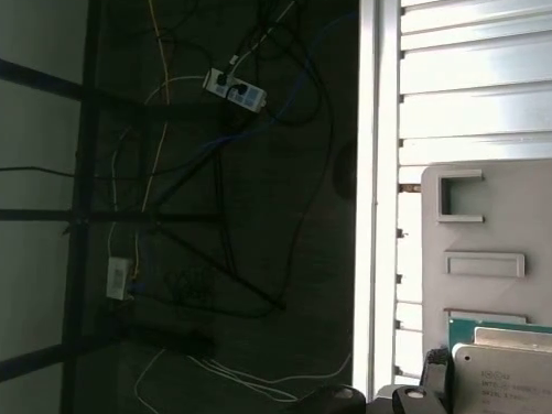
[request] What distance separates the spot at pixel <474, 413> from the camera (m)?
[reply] ~0.122 metres
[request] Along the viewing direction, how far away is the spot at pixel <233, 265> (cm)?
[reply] ~120.3 centimetres
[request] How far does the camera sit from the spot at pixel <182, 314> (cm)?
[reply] ~127.3 centimetres
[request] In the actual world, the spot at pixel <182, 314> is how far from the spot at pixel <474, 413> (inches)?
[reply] ~48.2 inches
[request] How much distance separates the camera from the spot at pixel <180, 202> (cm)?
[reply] ~129.0 centimetres
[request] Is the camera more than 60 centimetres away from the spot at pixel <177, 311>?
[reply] yes
